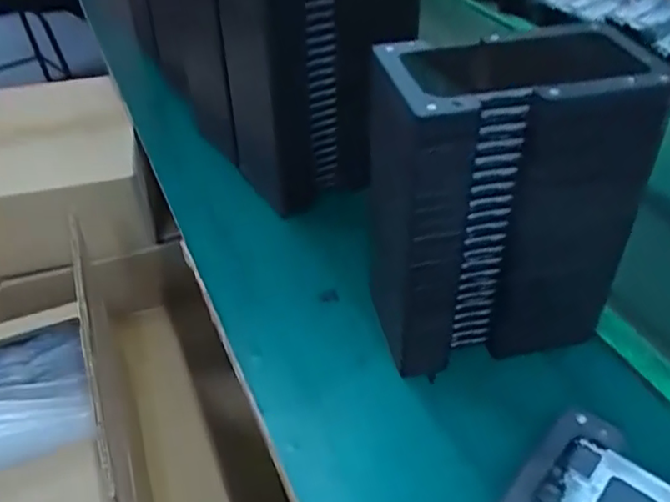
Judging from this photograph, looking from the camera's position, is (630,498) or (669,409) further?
(669,409)

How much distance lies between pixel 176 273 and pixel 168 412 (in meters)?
0.224

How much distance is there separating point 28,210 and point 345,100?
44.3 centimetres

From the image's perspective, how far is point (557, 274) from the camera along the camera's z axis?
50.2 centimetres

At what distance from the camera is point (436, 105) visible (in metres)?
0.379

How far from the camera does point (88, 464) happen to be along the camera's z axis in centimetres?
66.0

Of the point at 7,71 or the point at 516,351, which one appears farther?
the point at 7,71

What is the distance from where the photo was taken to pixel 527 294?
51.0cm

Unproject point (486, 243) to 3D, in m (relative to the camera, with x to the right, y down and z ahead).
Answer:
(0.118, -0.006, 0.481)

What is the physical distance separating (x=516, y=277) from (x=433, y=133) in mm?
172

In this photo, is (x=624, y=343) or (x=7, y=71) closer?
(x=624, y=343)

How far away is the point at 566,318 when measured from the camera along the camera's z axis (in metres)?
0.538

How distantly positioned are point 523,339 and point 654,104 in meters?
0.225

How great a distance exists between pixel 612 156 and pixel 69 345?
707mm

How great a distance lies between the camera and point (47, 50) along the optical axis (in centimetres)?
216.9

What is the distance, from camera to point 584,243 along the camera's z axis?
0.490 m

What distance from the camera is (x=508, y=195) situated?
454mm

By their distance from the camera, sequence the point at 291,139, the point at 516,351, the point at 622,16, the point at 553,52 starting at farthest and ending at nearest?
1. the point at 622,16
2. the point at 291,139
3. the point at 516,351
4. the point at 553,52

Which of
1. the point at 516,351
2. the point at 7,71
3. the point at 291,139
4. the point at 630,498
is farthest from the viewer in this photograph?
the point at 7,71

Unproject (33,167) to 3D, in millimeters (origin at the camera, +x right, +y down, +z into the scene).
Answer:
(-454, -127, 938)

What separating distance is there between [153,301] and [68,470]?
1.364ft

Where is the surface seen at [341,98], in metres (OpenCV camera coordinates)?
(0.008, -0.174, 0.705)

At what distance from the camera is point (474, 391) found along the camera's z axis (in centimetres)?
51.6
